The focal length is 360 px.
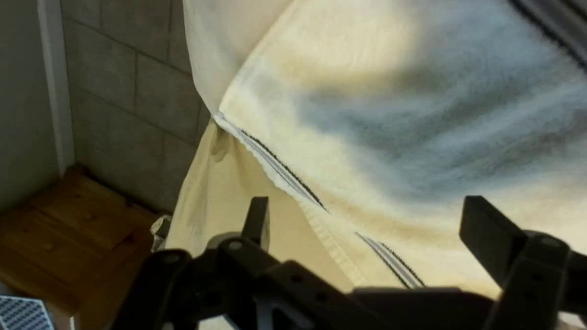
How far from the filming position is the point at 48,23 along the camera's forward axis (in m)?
1.472

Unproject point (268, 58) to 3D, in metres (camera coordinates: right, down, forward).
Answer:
(-0.018, -0.075, 0.254)

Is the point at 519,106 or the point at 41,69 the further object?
the point at 41,69

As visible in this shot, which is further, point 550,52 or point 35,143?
point 35,143

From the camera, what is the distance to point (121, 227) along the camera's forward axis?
174.9 centimetres

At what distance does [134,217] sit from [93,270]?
34.3 cm

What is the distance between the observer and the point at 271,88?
10.64 inches

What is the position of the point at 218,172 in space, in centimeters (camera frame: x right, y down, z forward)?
(-8.6, 0.8, 41.2)

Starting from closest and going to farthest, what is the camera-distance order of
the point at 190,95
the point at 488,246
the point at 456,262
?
the point at 488,246, the point at 456,262, the point at 190,95

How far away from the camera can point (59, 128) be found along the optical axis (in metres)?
1.749

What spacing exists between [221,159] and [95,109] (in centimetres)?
156.6

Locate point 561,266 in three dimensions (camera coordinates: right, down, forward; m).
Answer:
(0.074, 0.028, 0.099)

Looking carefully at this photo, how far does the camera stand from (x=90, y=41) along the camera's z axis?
1.508 m

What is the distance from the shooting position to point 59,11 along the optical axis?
148.5 centimetres

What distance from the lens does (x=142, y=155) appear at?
174.5cm

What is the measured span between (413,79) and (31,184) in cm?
201.7

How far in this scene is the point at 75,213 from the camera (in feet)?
5.683

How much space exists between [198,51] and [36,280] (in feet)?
4.938

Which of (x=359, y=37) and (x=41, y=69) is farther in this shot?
(x=41, y=69)

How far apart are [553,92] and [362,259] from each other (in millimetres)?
237

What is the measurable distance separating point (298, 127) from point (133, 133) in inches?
62.98

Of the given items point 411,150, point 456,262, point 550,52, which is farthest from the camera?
point 456,262

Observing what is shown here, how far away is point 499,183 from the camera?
0.769 feet
